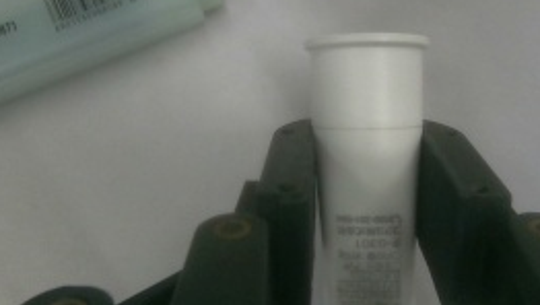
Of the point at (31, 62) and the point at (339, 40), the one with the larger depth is the point at (31, 62).
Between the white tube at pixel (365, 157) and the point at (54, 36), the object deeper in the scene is the point at (54, 36).
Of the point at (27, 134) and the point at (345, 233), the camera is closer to the point at (345, 233).
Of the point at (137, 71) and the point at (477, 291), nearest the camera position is the point at (477, 291).
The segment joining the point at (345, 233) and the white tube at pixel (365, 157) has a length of 1.5cm.
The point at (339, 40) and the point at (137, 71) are 7.0cm apart.
